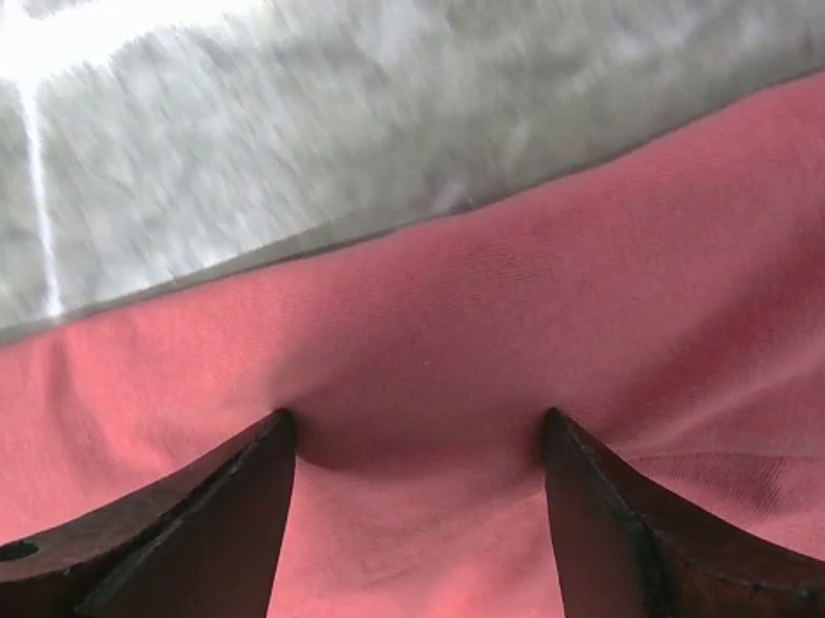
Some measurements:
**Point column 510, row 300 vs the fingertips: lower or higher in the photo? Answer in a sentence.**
Point column 510, row 300 is higher in the photo.

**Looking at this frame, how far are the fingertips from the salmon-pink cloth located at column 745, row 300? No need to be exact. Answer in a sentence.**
Distance from the claw tips to the salmon-pink cloth located at column 745, row 300 is estimated at 7 cm.

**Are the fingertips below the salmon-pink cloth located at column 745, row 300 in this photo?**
Yes.

